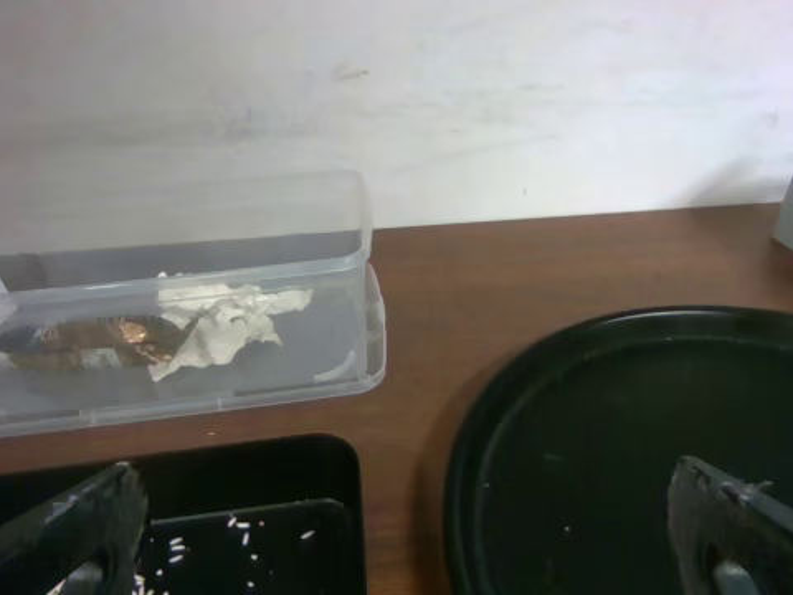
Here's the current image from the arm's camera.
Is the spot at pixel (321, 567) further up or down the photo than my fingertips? down
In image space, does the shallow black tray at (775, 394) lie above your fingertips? yes
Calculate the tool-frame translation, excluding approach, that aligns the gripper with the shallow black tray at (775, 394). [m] 0.239 meters right, then 0.137 meters down
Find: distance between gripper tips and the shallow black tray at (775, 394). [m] 0.350 meters
